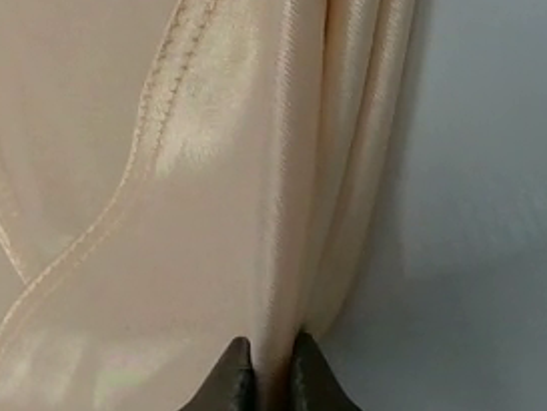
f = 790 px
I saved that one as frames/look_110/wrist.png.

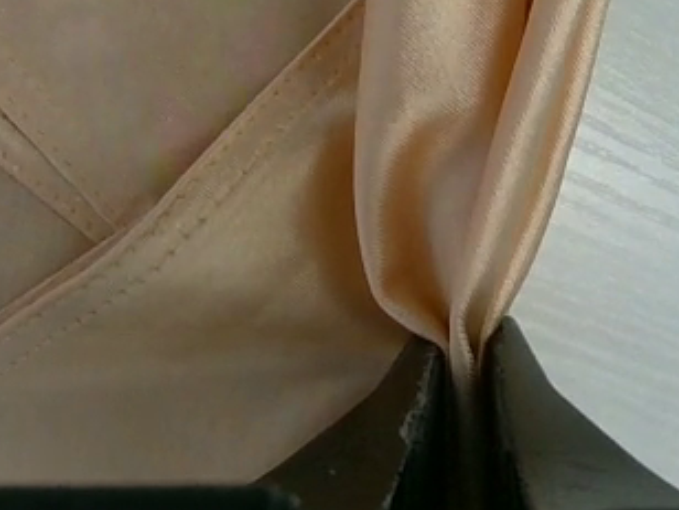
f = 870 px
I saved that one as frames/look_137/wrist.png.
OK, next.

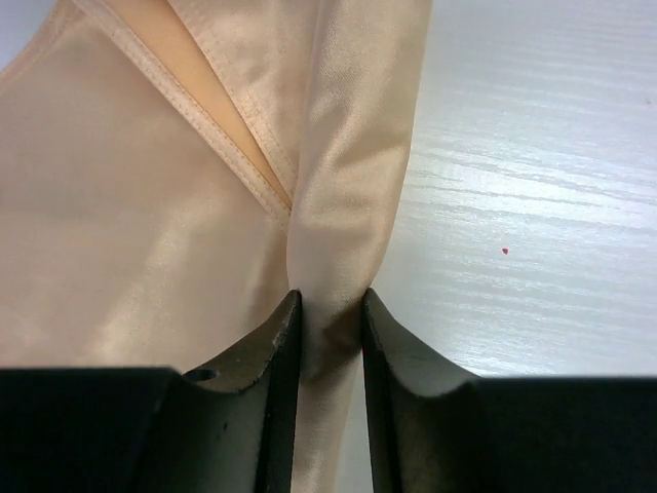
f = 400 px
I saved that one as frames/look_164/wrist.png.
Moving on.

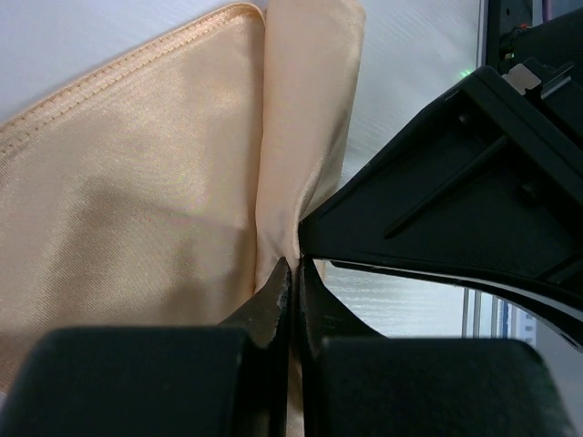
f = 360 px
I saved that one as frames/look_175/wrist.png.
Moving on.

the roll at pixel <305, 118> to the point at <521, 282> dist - 10cm
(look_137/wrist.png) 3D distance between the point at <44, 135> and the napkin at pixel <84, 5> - 2cm
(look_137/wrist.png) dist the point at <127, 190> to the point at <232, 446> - 5cm
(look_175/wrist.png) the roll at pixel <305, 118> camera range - 15cm
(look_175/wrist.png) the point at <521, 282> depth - 10cm
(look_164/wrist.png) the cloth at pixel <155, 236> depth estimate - 17cm
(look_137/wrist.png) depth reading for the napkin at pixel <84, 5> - 15cm
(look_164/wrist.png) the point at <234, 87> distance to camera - 16cm
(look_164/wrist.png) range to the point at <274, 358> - 9cm
